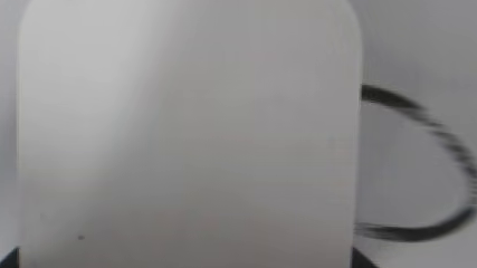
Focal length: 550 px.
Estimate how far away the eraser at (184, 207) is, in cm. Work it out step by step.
Real size ≈ 5.8 cm
Opposite edges: (21, 207), (354, 207)
Size in the image = 354 − 21 = 333 px
Depth = focal length × real size / size in the image = 550 × 5.8 / 333 = 9.6 cm
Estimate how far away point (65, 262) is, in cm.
9.7
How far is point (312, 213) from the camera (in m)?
0.097
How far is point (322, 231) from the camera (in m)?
0.097
